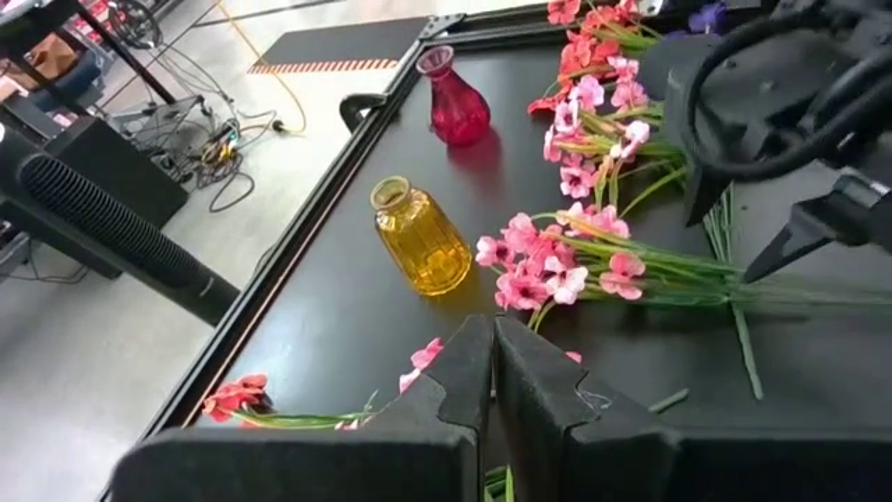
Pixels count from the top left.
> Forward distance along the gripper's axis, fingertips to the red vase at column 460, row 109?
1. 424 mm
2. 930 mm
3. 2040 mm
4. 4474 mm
1.
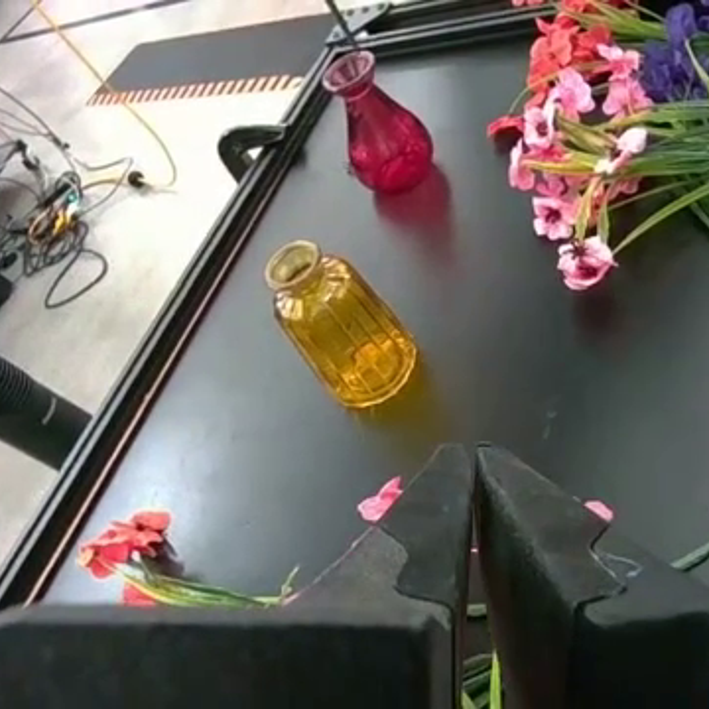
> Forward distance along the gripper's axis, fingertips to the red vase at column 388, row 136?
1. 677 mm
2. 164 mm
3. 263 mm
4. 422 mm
4.
